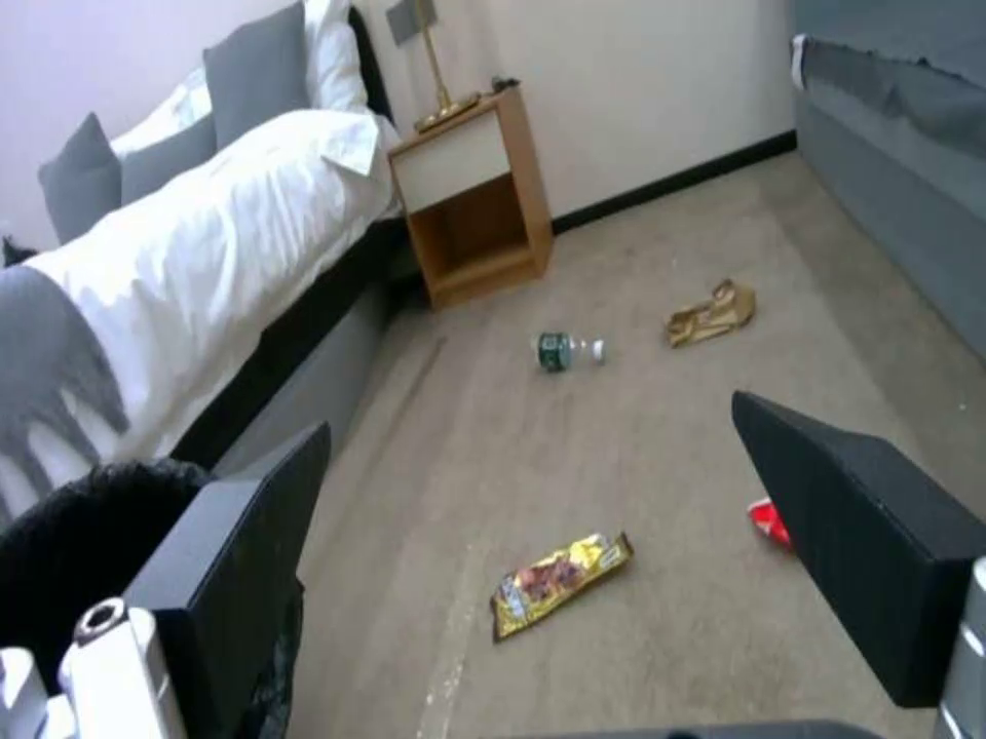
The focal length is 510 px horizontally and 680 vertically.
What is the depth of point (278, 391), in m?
1.161
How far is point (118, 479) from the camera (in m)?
0.440
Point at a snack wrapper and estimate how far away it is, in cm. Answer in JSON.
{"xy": [561, 582], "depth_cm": 70.0}
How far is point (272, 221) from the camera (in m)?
1.147
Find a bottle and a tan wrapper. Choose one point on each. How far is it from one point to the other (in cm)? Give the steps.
Bottle: at (566, 351), depth ≈ 113.9 cm
Tan wrapper: at (712, 314), depth ≈ 102.0 cm
Difference in the image plane ≈ 28.2 cm
Depth difference = 113.9 − 102.0 = 11.9 cm
Distance = √(difference in the image plane² + depth difference²) = √(28.2² + 11.9²) = 30.6 cm
